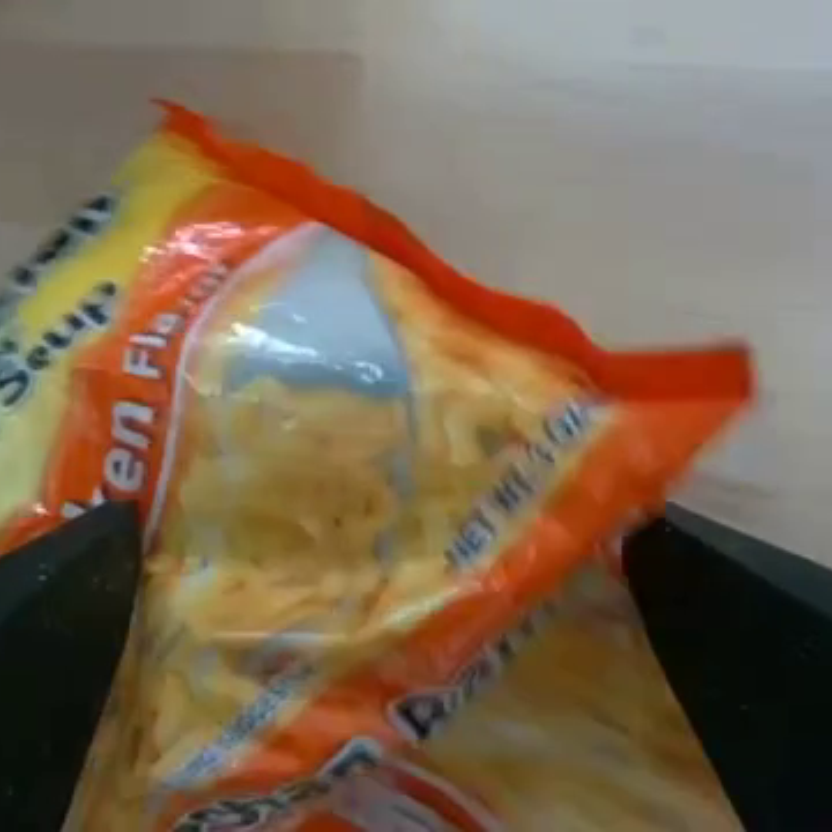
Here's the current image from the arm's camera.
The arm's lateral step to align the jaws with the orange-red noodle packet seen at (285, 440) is 1.7 centimetres to the left.
